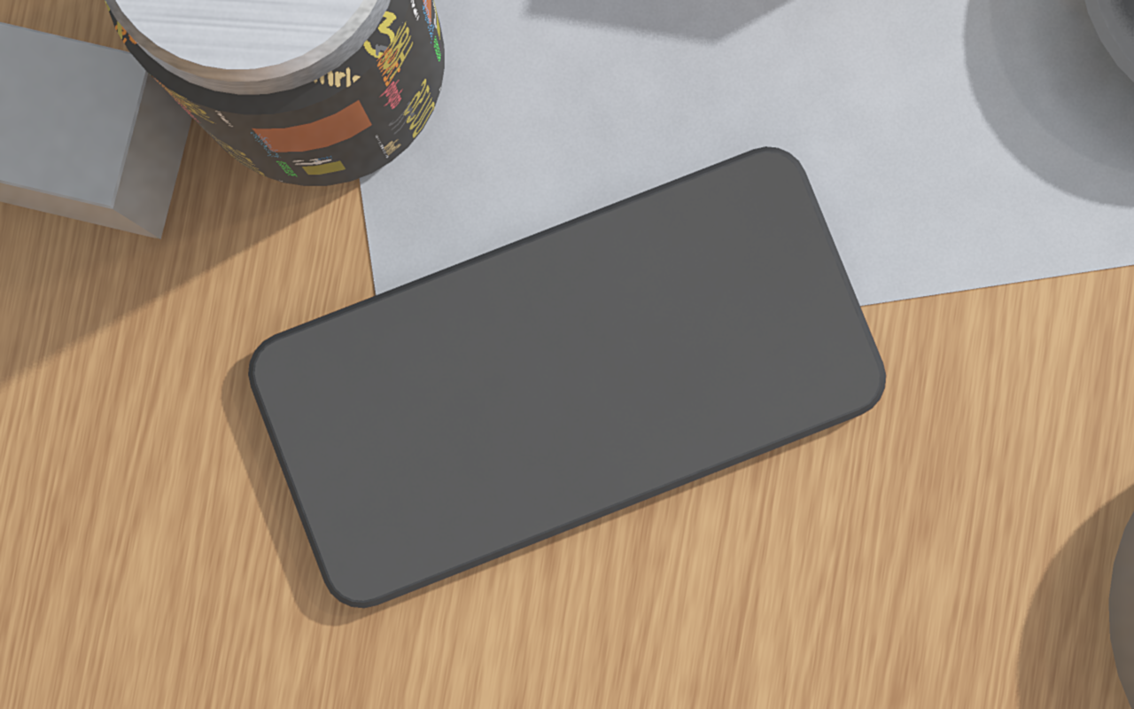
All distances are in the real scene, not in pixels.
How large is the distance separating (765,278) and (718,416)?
1.46 inches

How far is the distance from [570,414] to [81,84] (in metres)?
0.143

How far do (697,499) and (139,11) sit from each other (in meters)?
0.188

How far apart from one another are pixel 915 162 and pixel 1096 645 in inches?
5.21

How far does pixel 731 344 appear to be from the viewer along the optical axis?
0.438 meters

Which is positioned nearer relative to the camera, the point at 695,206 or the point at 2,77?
the point at 2,77

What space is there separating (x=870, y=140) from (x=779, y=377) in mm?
68

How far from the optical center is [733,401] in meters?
0.437

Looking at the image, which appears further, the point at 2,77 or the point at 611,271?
the point at 611,271

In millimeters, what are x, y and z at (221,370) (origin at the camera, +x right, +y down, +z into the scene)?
(-89, 4, 446)

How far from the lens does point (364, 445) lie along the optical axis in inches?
17.16

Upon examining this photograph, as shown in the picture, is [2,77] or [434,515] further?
[434,515]

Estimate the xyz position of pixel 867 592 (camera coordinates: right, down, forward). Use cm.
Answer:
(7.7, 6.1, 44.2)

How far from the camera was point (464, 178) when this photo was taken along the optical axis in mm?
450

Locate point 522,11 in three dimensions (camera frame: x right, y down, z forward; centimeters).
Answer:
(-1.2, -9.0, 45.3)

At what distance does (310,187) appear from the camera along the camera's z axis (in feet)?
1.477

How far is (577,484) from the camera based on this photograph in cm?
43.5

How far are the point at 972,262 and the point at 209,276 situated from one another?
0.198 meters

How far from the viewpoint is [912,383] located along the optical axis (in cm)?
44.6

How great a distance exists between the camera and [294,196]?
45.0 centimetres

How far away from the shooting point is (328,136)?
390 mm
